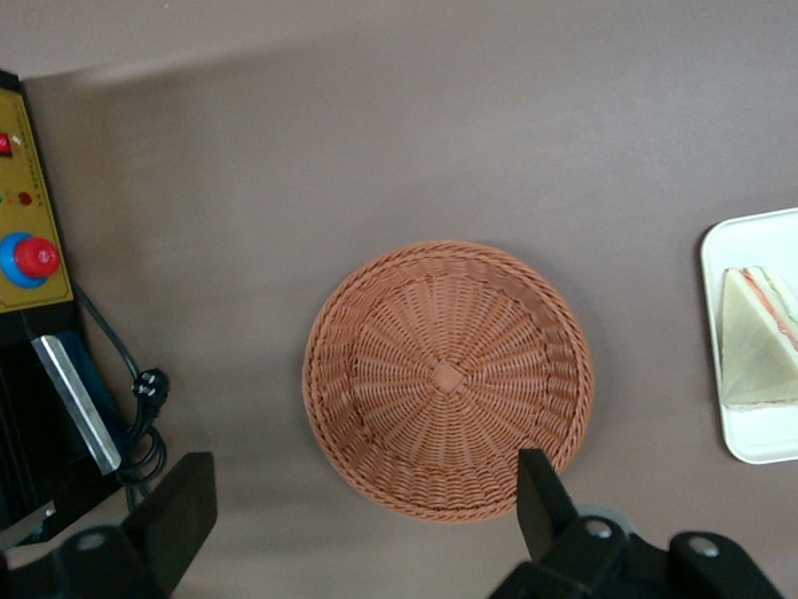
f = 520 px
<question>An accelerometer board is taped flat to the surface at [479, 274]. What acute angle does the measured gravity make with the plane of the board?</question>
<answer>37 deg</answer>
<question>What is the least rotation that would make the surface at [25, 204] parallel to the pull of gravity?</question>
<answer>1 deg</answer>
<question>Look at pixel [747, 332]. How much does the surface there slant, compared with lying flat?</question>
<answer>78 deg</answer>
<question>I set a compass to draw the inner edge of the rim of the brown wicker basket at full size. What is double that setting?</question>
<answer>27.5 cm</answer>
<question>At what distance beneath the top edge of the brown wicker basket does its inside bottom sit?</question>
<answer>4.5 cm</answer>
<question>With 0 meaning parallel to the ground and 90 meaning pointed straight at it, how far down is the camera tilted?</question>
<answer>79 deg</answer>
